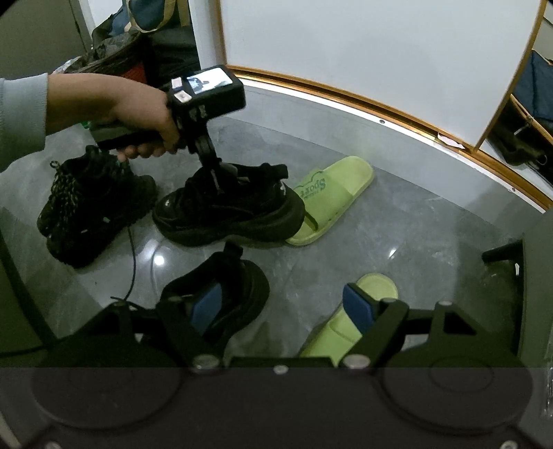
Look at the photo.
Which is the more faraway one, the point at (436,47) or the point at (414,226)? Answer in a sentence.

Looking at the point at (436,47) and the point at (414,226), the one further back is the point at (414,226).

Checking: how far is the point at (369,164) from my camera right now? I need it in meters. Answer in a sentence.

Along the camera's viewing axis, the point at (369,164) is 0.498m out.

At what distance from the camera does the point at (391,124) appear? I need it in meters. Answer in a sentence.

In this image, the depth of the point at (391,124) is roughly 0.405m.

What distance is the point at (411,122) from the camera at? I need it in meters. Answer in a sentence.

Relative to the camera, the point at (411,122) sits at a depth of 0.396m.

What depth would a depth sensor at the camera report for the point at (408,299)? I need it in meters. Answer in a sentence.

The range from the camera to the point at (408,299) is 0.390m.

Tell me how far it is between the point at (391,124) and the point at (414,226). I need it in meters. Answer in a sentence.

As the crow flies, the point at (391,124) to the point at (414,226) is 0.194m.

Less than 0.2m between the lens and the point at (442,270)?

No.

